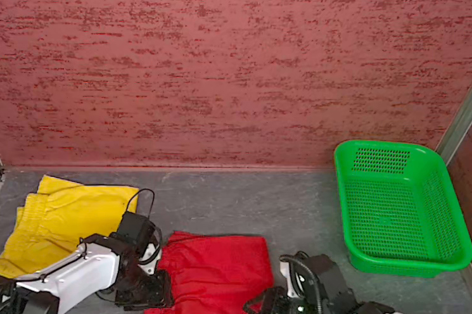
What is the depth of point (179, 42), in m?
0.977
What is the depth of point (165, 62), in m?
1.018
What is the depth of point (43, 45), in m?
0.989
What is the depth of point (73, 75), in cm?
104.4
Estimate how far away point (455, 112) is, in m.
1.124
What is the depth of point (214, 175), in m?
1.234
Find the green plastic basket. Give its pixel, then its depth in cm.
(400, 209), 115.2 cm
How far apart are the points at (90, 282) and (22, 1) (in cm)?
62.6
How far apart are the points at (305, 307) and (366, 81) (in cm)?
59.3
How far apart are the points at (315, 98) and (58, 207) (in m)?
0.665
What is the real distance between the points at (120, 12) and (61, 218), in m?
0.475
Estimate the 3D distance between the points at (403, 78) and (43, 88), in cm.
83.4
